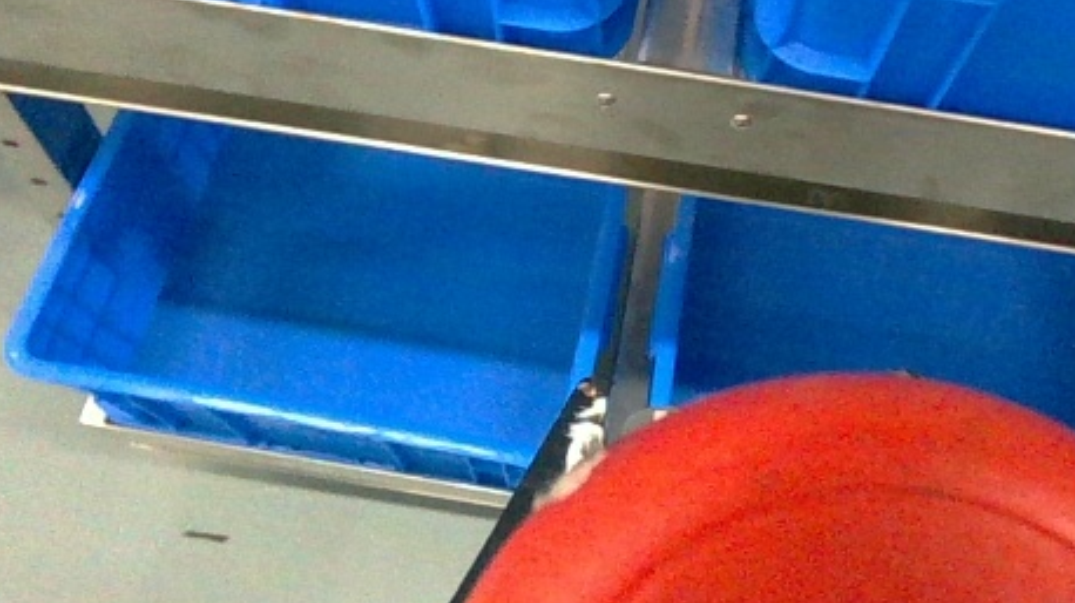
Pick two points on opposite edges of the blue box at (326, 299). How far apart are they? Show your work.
Actual size ≈ 42.5 cm
Endpoints: (48, 255), (605, 344)
Size in pixels = √((605 − 48)² + (344 − 255)²) = 564 px
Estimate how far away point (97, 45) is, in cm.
39.9
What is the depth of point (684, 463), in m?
0.087
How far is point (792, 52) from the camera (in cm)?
36.7
